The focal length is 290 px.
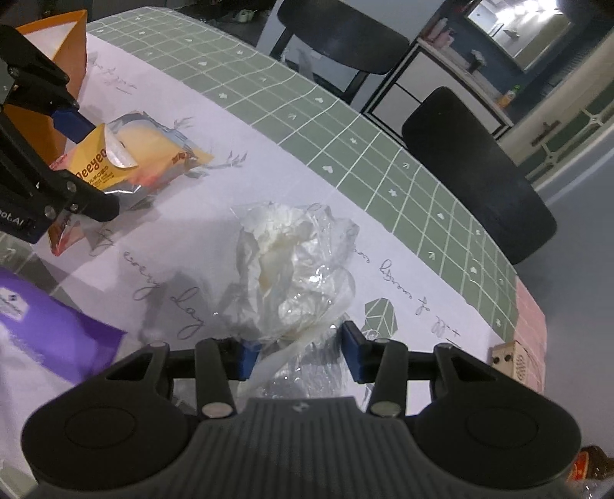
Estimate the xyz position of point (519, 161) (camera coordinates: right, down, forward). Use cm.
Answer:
(123.5, -55.6, 122.7)

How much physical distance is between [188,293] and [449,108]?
55.1 centimetres

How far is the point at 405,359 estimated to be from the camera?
0.269ft

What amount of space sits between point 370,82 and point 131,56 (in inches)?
61.77

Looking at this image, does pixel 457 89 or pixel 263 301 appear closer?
pixel 263 301

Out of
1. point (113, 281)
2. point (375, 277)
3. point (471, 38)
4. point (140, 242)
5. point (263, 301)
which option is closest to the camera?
point (263, 301)

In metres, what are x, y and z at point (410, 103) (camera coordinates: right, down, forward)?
(0.665, -0.969, 1.514)

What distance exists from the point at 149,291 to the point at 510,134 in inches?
71.78

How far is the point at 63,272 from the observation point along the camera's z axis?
182 mm

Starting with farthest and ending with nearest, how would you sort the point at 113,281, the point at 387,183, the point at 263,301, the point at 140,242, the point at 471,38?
the point at 471,38 → the point at 387,183 → the point at 140,242 → the point at 113,281 → the point at 263,301

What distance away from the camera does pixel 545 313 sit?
1.651 ft

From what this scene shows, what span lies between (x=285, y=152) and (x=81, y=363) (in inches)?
12.42

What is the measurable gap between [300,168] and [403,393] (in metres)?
0.316

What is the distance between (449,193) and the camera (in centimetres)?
47.6

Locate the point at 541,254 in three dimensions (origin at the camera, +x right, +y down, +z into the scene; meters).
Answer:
(0.700, -0.014, 0.630)

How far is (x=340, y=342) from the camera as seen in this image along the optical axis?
4.69 inches

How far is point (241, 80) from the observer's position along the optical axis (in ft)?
1.259

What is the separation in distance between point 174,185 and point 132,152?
11.7 cm

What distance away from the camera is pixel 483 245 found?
17.99 inches

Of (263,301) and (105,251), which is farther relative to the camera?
(105,251)

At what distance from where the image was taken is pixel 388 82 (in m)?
1.493

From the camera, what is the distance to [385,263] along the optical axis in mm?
331

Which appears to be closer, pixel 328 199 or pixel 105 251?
pixel 105 251
